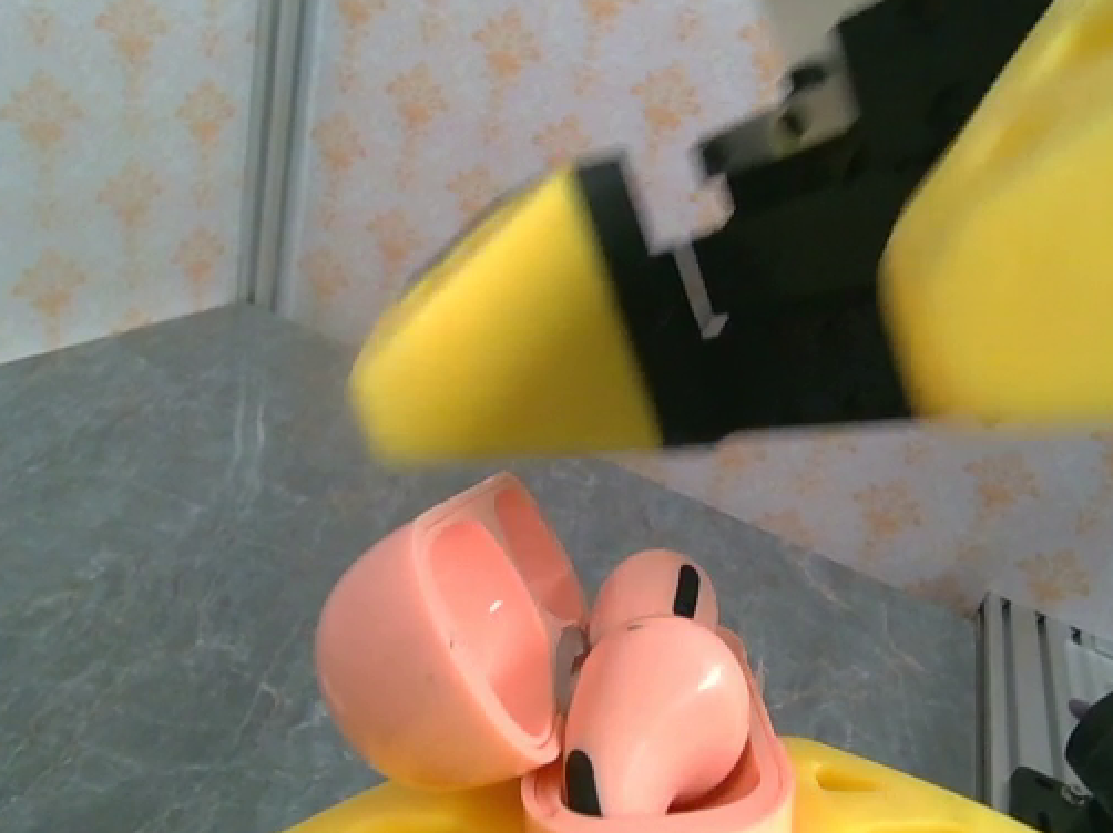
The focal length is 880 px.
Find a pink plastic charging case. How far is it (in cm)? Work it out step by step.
Position in the image: (444, 623)
Endpoints: (394, 532), (524, 774)
Span in the image = √((524 − 394)² + (774 − 532)²) = 275 px
Physical span ≈ 2.0 cm
Depth = focal length × physical span ÷ span in the image = 880 × 2.0 ÷ 275 = 6.4 cm
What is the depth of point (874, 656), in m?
0.602
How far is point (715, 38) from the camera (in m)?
0.648
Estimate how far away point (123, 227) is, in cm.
69.0
